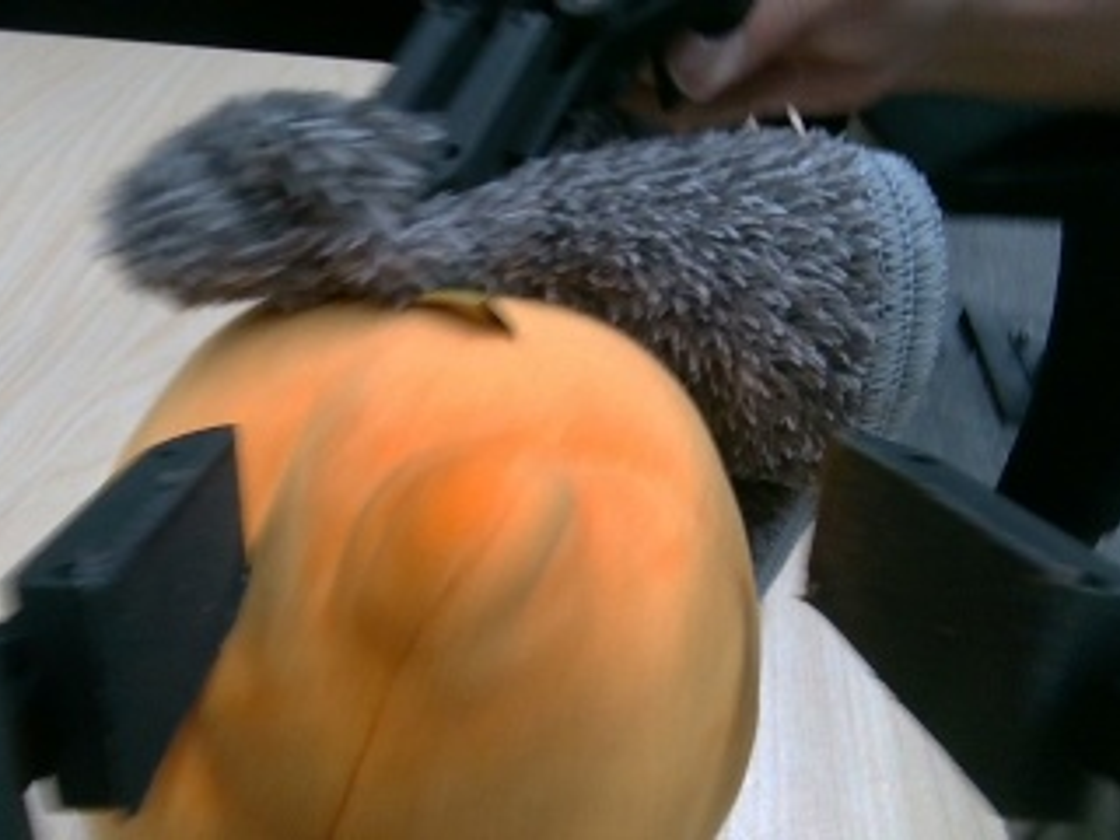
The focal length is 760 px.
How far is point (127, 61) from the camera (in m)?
0.45
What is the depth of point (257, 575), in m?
0.09
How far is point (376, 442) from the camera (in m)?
0.10
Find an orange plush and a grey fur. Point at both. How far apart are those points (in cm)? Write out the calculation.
Orange plush: pixel (484, 673), depth ≈ 8.7 cm
Grey fur: pixel (743, 243), depth ≈ 11.7 cm
Gap across the image ≈ 7.0 cm
Depth gap = 11.7 - 8.7 = 3.0 cm
Total distance = sqrt(gap across the image^2 + depth gap^2) = sqrt(7.0^2 + 3.0^2) = 7.6 cm
